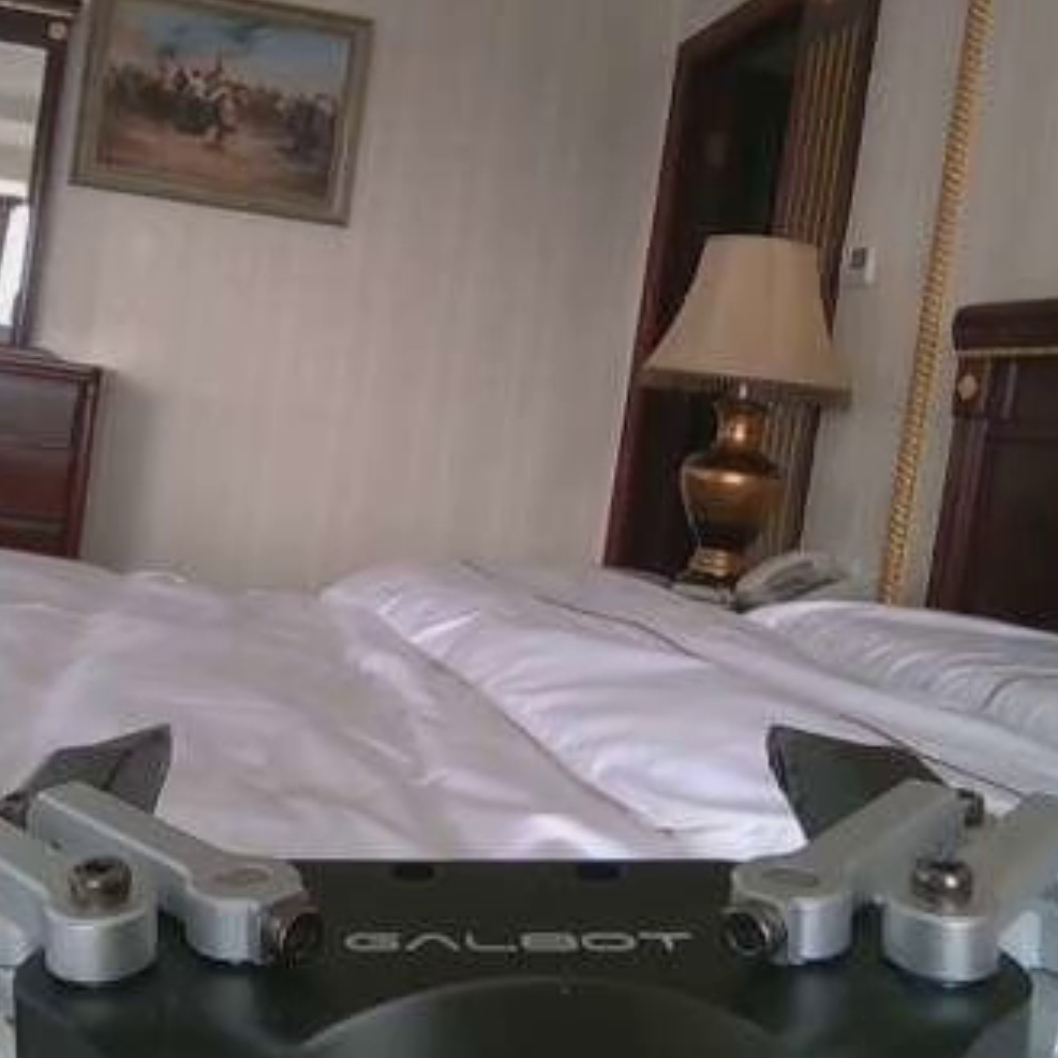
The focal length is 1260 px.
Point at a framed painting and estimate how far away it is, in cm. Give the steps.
Location: (223, 101)
Opposite edges: (83, 76), (359, 121)
Size in pixels = √((359 − 83)² + (121 − 76)²) = 280 px
True size ≈ 79.4 cm
Depth = focal length × true size ÷ size in pixels = 1260 × 79.4 ÷ 280 = 357.3 cm
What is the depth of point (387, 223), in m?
3.752
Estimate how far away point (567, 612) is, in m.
1.359
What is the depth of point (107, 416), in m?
3.634
